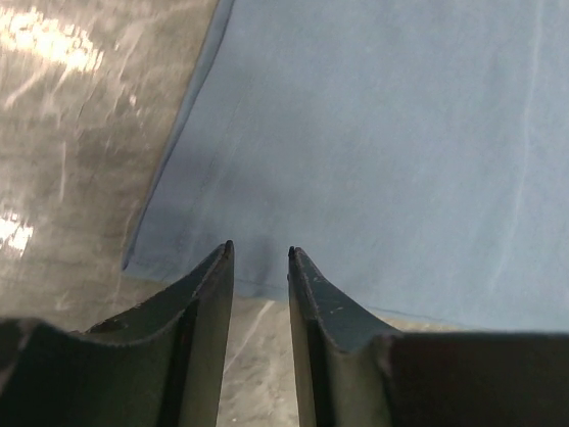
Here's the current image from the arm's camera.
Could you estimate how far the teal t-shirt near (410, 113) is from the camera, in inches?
8.2

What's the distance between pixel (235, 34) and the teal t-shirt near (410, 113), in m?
0.101

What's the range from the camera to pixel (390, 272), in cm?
22.6

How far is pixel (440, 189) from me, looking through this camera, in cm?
23.1

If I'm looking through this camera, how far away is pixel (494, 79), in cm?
23.3

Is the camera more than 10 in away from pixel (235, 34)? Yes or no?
No.

